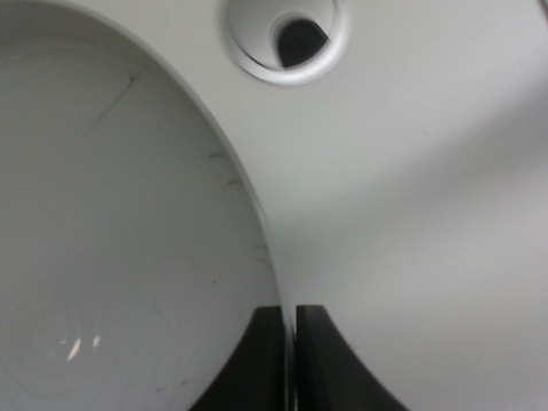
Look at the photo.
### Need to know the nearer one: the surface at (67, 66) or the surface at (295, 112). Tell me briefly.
Looks like the surface at (67, 66).

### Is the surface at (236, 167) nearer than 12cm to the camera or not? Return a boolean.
false

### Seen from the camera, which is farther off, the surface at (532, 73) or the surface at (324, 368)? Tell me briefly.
That would be the surface at (532, 73).

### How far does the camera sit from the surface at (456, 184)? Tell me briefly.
That's 21.5cm.

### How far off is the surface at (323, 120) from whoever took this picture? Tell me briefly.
Roughly 22.2cm.

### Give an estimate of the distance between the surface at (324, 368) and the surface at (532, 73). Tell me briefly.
roughly 18.1cm

